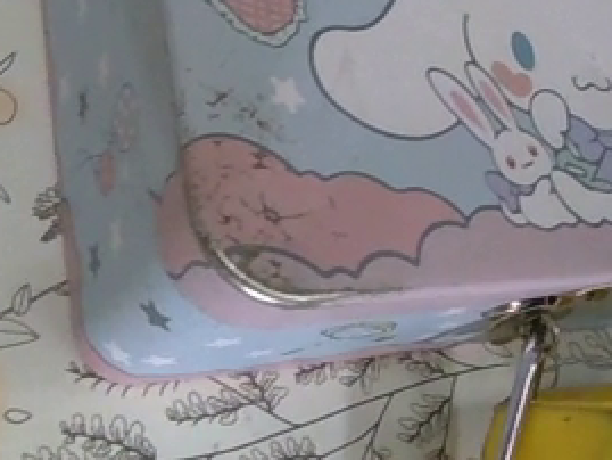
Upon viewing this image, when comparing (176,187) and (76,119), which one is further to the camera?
(76,119)

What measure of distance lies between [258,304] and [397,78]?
0.05m

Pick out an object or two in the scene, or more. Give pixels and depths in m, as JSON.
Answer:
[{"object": "shackle", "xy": [519, 404], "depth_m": 0.188}, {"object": "tin", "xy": [435, 28], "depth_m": 0.156}]

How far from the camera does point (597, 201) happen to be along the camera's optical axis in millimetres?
162

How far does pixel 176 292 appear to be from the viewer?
0.447 ft

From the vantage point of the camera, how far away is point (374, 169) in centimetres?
13.9

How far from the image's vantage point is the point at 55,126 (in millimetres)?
197

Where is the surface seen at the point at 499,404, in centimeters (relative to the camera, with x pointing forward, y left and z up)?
(22.8, -5.0, -4.5)

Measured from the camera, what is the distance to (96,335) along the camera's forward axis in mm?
174

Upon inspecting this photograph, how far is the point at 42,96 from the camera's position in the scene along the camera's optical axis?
0.20 meters

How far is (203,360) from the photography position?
17.1cm

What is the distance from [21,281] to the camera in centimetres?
18.4

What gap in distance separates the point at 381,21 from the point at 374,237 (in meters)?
0.04

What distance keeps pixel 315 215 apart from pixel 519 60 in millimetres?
60

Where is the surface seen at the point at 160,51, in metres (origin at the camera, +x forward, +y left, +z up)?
(0.132, 0.021, 0.027)

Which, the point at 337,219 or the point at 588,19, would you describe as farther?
the point at 588,19

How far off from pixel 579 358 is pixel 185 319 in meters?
0.14

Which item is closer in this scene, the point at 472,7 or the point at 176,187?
the point at 176,187
